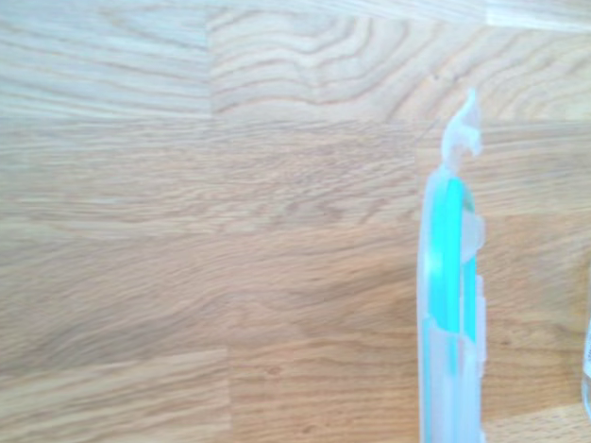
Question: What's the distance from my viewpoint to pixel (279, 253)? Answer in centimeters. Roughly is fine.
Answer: About 26 cm.

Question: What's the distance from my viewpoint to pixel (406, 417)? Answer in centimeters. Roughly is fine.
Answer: About 27 cm.

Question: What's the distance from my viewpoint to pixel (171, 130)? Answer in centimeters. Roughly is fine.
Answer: About 25 cm.

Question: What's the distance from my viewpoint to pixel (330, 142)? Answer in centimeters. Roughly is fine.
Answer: About 27 cm.

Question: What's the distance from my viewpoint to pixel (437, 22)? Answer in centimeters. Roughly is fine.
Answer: About 29 cm.

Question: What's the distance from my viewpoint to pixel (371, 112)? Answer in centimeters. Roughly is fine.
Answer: About 28 cm.

